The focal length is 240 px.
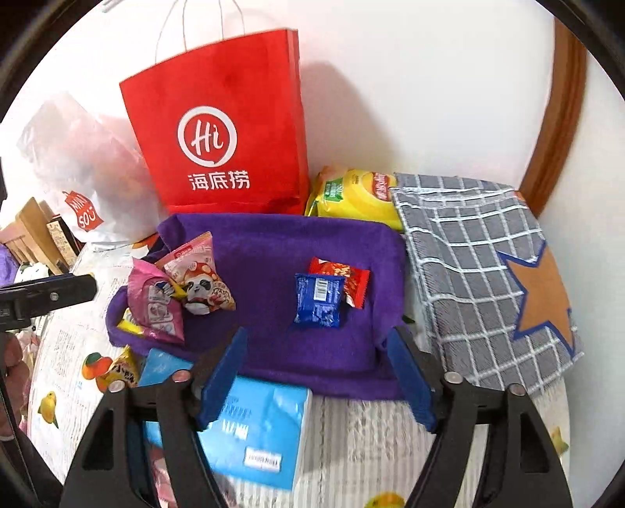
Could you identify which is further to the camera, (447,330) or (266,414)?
(447,330)

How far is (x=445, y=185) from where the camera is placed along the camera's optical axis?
0.318 meters

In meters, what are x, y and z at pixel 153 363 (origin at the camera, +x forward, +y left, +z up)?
(0.166, 0.146, -0.087)

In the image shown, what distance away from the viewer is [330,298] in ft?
0.798

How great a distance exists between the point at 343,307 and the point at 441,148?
0.327m

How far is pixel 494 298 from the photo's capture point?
239 millimetres

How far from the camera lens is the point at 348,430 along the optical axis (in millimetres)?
185

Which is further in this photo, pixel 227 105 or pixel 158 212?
pixel 158 212

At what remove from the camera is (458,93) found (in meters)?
0.262

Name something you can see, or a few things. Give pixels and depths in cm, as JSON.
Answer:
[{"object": "pink snack bag", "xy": [154, 309], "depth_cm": 20.7}, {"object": "blue tissue pack", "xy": [258, 426], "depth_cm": 14.1}, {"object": "grey checked cloth box", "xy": [484, 266], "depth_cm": 26.6}, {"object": "purple cloth tray", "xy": [281, 242], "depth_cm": 32.3}, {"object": "blue packet", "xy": [318, 299], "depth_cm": 24.4}, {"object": "yellow chips bag", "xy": [356, 192], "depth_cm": 33.0}]

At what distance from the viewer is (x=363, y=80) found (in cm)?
27.4

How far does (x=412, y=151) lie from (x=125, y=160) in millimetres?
482

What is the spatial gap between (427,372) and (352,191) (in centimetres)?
29.5

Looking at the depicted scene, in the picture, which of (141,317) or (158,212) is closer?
(141,317)

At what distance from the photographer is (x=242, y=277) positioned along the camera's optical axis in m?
0.294

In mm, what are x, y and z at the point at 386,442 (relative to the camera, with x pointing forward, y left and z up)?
(174, -65, -166)

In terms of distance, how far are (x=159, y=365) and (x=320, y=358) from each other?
0.512 feet

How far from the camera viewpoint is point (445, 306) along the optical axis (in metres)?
0.208
